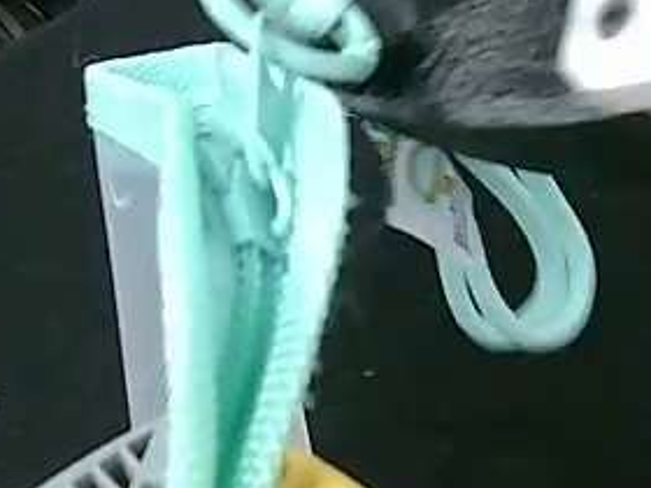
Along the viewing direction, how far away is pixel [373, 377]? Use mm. 325 mm
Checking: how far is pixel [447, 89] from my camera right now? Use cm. 14.0 cm
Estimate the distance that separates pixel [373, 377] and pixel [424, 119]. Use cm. 19.2 cm
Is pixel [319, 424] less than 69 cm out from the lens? yep
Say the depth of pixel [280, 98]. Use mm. 135 mm
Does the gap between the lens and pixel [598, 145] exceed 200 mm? nope
